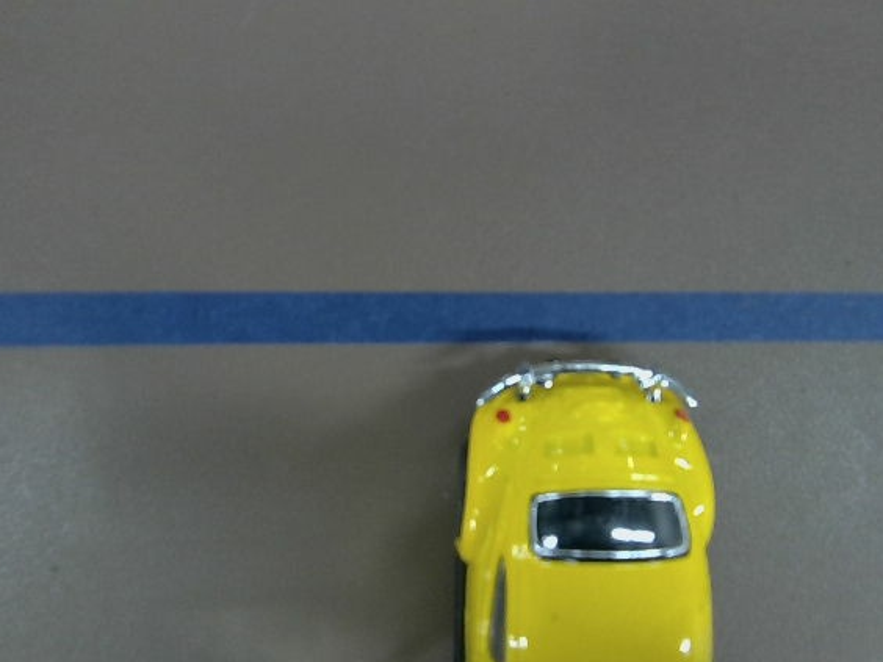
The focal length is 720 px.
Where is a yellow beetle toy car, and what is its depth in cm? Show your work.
Position in the image: (586, 601)
Edge pixels: (458, 554), (707, 559)
Size in pixels = √((707 - 458)² + (559 - 554)²) = 249 px
True size ≈ 4.2 cm
Distance = focal length · true size / size in pixels = 720 · 4.2 / 249 = 12.1 cm
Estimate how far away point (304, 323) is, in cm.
14.1
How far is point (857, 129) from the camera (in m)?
0.143
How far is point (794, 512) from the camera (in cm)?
15.5
